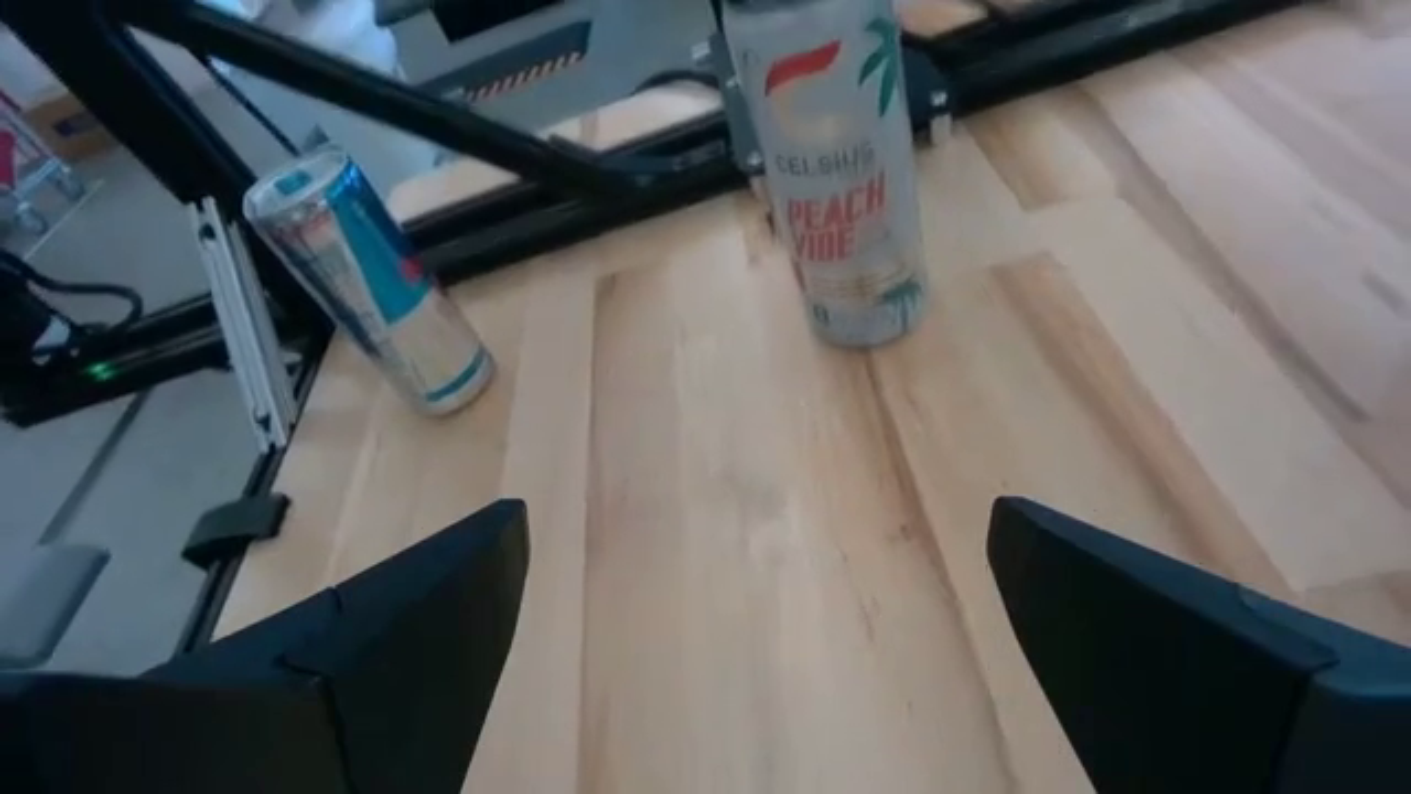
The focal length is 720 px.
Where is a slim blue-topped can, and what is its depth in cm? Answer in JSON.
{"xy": [316, 210], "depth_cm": 30.3}
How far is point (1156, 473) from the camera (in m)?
0.246
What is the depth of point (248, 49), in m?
0.363
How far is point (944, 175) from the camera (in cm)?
38.9
